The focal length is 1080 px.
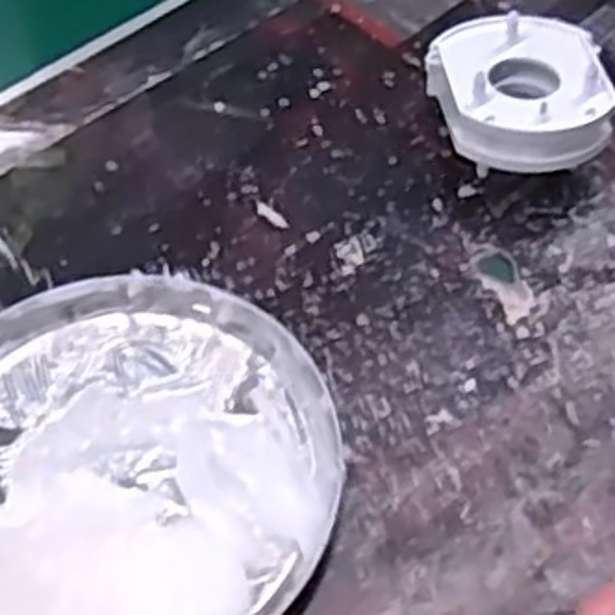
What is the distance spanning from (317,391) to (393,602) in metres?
0.067

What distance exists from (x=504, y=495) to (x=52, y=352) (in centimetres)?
15.0

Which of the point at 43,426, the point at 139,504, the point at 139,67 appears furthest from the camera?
the point at 139,67

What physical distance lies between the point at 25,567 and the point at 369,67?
0.777 feet

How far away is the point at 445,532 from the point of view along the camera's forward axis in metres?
0.321

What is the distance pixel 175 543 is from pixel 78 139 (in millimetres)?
170

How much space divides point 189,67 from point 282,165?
6.6cm

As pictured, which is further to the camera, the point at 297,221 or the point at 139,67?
the point at 139,67

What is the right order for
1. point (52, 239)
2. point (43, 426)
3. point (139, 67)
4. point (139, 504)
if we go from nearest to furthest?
point (139, 504) < point (43, 426) < point (52, 239) < point (139, 67)

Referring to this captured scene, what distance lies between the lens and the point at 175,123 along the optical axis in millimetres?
414

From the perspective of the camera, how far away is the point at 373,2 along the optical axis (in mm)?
455

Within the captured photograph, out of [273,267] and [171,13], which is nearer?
[273,267]

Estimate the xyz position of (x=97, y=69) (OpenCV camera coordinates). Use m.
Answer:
(-0.084, -0.095, 0.431)

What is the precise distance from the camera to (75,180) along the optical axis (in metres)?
0.398

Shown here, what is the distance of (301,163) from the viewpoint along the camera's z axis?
0.402 m

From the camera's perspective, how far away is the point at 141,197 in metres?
0.393

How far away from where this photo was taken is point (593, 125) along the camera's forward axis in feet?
1.212

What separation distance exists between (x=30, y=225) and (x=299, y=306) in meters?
0.101

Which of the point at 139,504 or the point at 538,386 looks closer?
the point at 139,504

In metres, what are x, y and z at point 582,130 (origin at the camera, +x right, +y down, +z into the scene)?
(0.095, -0.061, 0.367)

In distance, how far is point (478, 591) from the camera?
31.0 centimetres

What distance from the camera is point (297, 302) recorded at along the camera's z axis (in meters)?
0.368

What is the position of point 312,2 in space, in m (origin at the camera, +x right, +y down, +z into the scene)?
(0.002, -0.130, 0.453)
